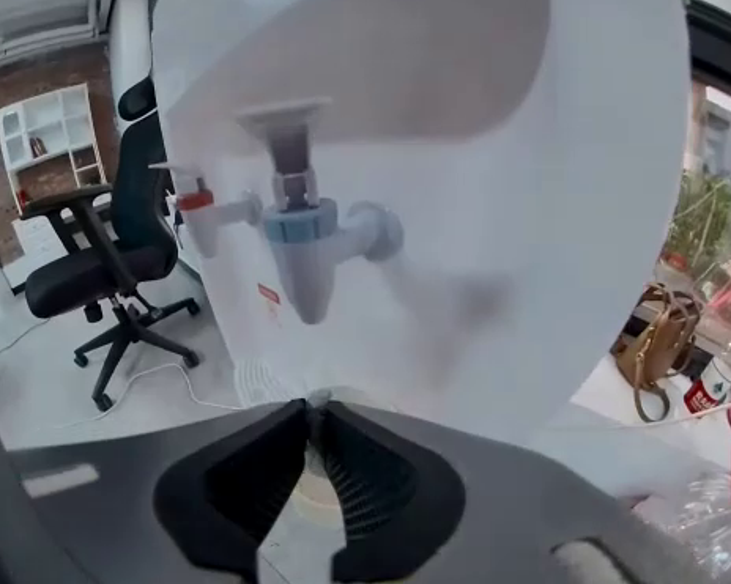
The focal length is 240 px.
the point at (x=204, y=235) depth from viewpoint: 131 mm.
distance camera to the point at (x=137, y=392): 588 mm.
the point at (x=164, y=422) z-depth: 542 mm.
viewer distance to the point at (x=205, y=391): 673 mm.
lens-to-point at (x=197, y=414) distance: 597 mm.
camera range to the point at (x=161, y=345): 707 mm.
